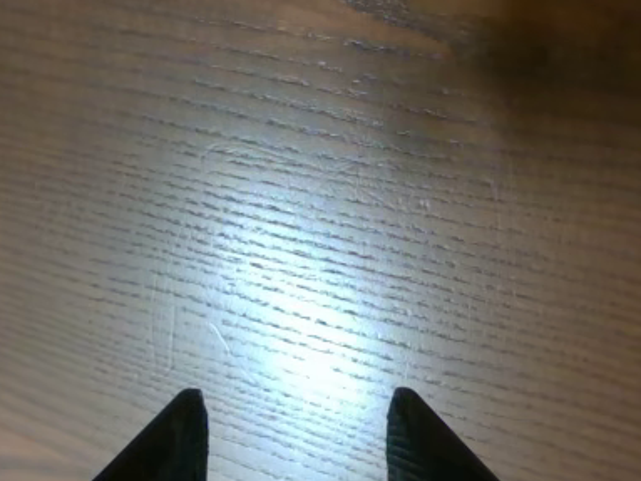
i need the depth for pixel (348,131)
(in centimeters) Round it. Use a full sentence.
Pixel (348,131) sits 14 cm from the camera.
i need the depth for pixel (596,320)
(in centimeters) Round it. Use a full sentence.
Pixel (596,320) sits 15 cm from the camera.
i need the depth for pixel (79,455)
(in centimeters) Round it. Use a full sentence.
Pixel (79,455) sits 22 cm from the camera.
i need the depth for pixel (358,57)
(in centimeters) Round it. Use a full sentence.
Pixel (358,57) sits 14 cm from the camera.
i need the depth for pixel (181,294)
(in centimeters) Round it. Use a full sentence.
Pixel (181,294) sits 17 cm from the camera.
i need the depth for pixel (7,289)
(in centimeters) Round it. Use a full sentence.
Pixel (7,289) sits 19 cm from the camera.
